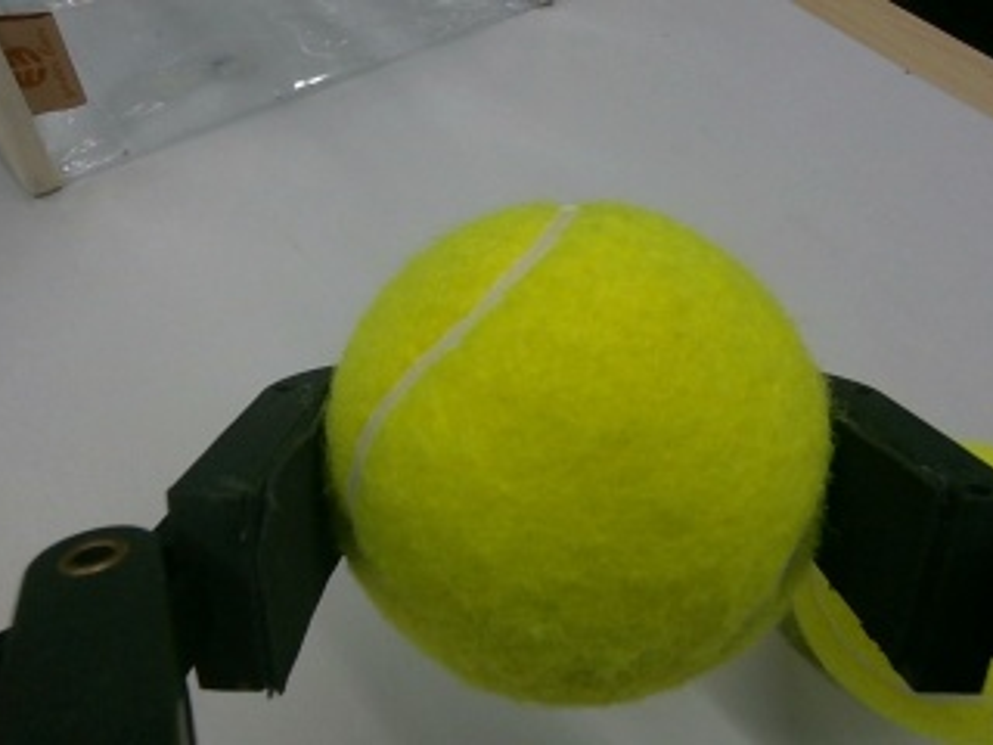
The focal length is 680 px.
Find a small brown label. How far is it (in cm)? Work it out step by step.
Location: (26, 32)
Edge pixels: (14, 71), (68, 48)
Apparent size = √((68 − 14)² + (71 − 48)²) = 59 px
Physical size ≈ 1.8 cm
Depth = focal length × physical size / apparent size = 680 × 1.8 / 59 = 20.7 cm
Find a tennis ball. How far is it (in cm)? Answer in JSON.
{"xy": [578, 405], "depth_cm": 6.6}
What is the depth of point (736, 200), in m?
0.270
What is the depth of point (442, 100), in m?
0.288
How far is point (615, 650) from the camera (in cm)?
6.9
